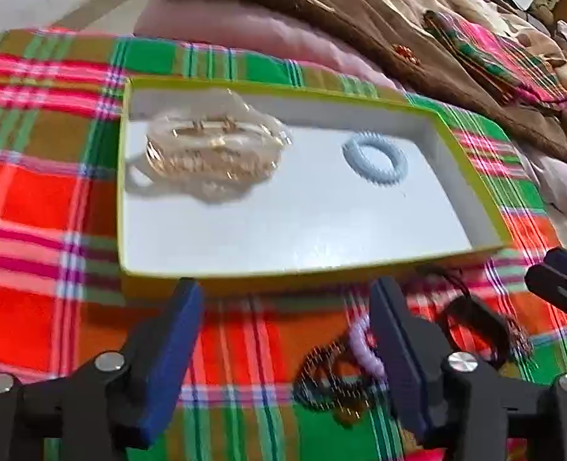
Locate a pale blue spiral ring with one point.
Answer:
[376,158]

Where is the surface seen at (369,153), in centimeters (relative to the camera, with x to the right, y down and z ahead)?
(7.2, -6.3, 31.8)

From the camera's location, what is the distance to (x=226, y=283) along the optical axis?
7.53 inches

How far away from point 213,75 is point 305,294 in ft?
0.670

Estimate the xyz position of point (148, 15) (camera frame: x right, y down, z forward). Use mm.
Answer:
(-191, -296, 464)

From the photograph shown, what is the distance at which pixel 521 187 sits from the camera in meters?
0.386

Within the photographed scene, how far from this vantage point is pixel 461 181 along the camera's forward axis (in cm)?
31.9

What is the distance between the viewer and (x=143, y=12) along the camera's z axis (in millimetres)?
475

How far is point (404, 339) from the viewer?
9.3 cm

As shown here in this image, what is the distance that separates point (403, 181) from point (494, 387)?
10.23 inches

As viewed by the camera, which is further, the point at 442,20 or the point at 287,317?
the point at 442,20

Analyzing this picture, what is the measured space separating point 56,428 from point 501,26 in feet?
5.243

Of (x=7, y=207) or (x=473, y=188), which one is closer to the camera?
(x=7, y=207)

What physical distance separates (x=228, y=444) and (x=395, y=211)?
0.670ft

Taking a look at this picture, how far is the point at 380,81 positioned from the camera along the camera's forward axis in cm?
48.3

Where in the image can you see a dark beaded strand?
(334, 383)

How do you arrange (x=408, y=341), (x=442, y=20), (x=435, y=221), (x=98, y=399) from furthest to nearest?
(x=442, y=20)
(x=435, y=221)
(x=408, y=341)
(x=98, y=399)

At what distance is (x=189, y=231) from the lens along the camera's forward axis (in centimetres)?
22.6

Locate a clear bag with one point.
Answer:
[214, 145]

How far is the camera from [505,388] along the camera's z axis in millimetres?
75
